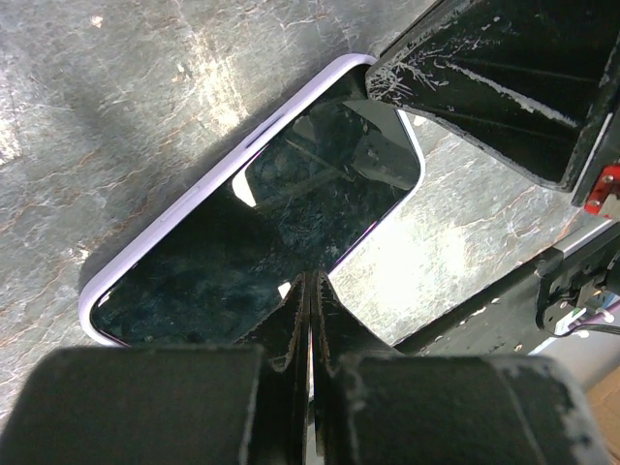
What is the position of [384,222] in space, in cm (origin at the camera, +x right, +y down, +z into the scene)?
(3.6, -0.6, 19.8)

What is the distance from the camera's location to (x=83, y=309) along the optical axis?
0.445ft

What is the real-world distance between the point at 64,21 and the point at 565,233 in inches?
13.88

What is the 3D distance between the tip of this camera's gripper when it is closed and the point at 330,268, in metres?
0.04

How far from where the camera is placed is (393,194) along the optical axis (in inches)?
7.15

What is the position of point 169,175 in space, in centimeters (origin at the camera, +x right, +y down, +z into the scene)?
(-5.4, -2.1, 13.9)

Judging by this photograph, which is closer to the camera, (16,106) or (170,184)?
(16,106)

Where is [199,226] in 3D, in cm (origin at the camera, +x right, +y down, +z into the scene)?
(-4.4, -0.3, 14.3)

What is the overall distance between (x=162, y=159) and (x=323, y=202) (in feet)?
0.22

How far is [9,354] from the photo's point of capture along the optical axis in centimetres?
13.9

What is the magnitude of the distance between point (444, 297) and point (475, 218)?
0.199ft

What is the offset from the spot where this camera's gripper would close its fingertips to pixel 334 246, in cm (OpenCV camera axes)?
(1.1, -1.3, 3.0)

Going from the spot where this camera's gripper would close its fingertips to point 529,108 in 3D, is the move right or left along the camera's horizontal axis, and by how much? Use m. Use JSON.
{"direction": "right", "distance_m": 0.062}

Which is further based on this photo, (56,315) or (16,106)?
(56,315)

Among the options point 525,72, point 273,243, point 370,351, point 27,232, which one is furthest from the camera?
point 273,243

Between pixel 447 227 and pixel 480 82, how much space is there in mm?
128

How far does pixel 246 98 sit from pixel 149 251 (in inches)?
2.62

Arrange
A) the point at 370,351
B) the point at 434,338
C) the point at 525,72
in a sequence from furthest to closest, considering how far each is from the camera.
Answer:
the point at 434,338 → the point at 525,72 → the point at 370,351

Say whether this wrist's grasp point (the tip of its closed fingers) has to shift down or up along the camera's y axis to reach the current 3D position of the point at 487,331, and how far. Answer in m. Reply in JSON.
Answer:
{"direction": "down", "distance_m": 0.063}

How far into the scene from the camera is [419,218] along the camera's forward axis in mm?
216

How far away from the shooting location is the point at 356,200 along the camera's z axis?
0.17 metres

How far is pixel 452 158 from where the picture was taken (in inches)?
8.15

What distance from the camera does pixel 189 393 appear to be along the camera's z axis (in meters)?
0.03

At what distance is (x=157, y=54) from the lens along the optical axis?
120 millimetres

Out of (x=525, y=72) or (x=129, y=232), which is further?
(x=129, y=232)

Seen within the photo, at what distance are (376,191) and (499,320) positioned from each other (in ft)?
0.69

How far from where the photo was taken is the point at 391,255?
21.8cm
